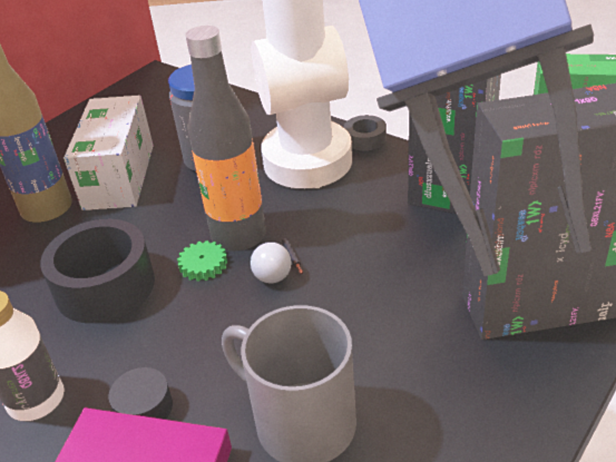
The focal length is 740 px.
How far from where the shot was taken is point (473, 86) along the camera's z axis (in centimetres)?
68.8

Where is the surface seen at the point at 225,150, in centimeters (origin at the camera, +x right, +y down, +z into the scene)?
(-7.8, -7.6, 69.3)

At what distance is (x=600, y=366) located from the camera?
0.622 meters

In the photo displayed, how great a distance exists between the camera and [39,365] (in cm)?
60.3

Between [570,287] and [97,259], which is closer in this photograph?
[570,287]

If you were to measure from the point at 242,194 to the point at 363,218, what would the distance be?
0.473 ft

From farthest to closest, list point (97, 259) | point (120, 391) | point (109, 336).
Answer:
point (97, 259) → point (109, 336) → point (120, 391)

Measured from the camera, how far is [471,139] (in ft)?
2.378

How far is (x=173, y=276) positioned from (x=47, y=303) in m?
0.126

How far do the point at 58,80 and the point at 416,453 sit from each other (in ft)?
2.345

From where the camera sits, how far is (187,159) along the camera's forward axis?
879 millimetres

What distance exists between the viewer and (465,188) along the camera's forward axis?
382 millimetres

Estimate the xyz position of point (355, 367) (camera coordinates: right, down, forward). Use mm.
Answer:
(42, 119, 641)

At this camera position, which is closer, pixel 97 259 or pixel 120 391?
pixel 120 391

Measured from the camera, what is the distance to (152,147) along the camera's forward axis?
0.935m

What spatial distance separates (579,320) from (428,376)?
0.149 metres

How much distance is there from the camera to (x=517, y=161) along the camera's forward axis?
0.533 meters
